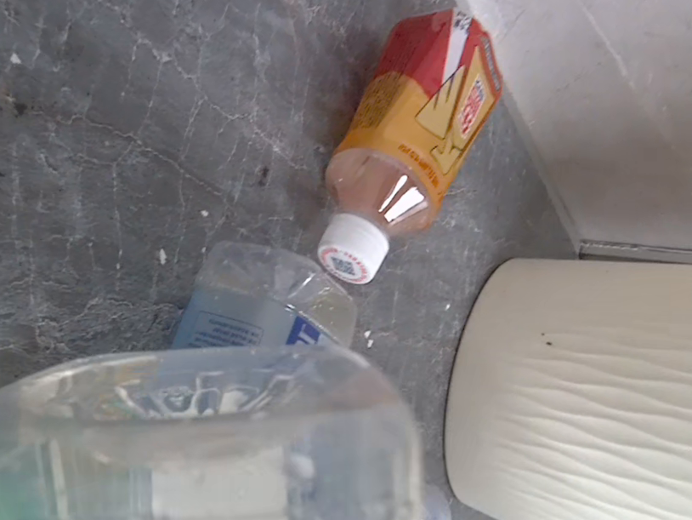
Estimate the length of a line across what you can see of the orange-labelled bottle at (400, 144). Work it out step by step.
Actual span ≈ 5.5 cm
Opposite edges: (352, 121), (458, 172)
Span in pixels = sqrt((458 - 352)^2 + (172 - 121)^2) = 118 px
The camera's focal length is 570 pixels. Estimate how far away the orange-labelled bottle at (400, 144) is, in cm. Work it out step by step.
Distance = focal length * actual span / span in pixels = 570 * 5.5 / 118 = 26.6 cm
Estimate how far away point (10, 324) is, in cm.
18.5
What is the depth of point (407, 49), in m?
0.280
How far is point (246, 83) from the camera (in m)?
0.244
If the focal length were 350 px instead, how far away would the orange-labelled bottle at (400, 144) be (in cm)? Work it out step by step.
Distance = focal length * actual span / span in pixels = 350 * 5.5 / 118 = 16.3 cm
